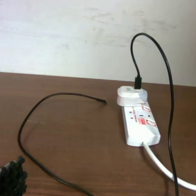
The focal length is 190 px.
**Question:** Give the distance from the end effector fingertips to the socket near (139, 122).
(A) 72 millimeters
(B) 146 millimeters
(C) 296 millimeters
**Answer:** (C) 296 millimeters

